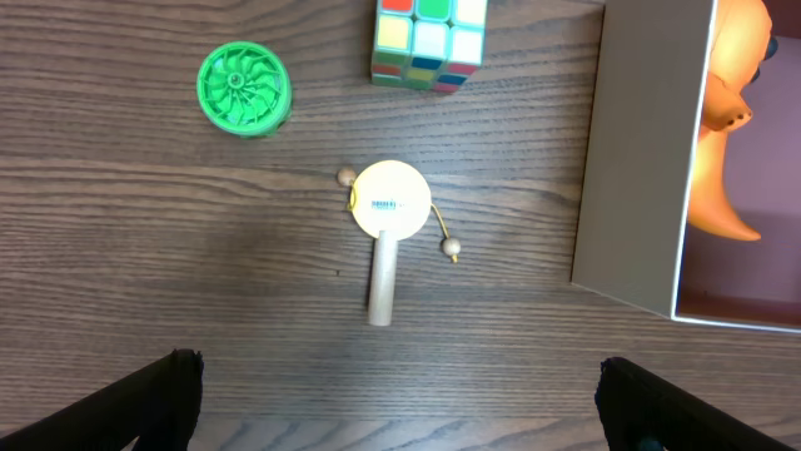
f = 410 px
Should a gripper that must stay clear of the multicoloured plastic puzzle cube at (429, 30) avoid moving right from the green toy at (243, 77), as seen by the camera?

yes

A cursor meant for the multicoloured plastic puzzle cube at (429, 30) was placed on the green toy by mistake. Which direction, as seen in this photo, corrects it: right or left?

right

